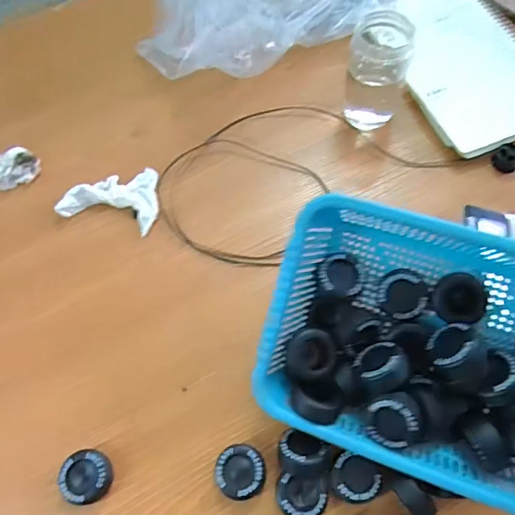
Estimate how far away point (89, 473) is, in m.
0.47
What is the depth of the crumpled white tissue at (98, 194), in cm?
65.5
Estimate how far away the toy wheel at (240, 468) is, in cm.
48.5
